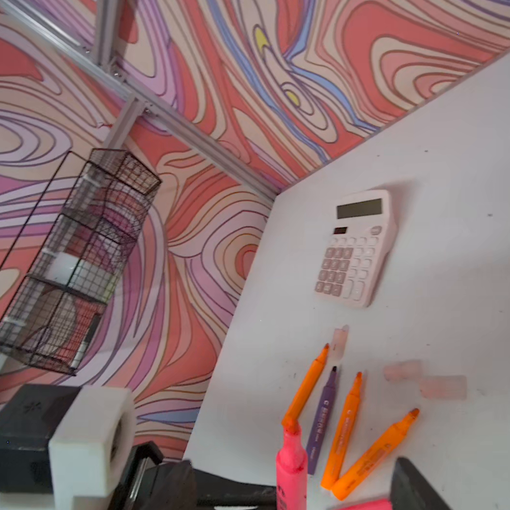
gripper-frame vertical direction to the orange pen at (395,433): Down
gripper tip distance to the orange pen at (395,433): 241 millimetres
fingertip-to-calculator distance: 374 millimetres
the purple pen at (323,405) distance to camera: 390 millimetres
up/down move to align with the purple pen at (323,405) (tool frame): 204 millimetres down
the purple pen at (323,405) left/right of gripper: Right
